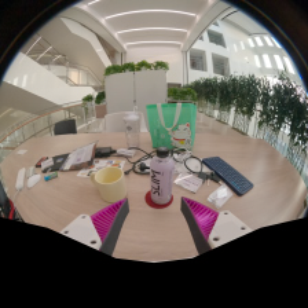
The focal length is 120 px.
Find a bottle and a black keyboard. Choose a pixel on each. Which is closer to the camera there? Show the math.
Bottle: at (163, 175), depth: about 29.9 cm
Black keyboard: at (227, 173), depth: about 45.0 cm
Depths: 29.9 < 45.0
Closer: bottle
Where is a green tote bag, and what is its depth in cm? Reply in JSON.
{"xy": [175, 121], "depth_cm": 59.7}
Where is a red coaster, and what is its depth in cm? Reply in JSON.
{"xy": [159, 205], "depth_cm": 34.1}
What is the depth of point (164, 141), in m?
0.66
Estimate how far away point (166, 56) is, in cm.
430.8
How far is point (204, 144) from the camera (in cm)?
77.3
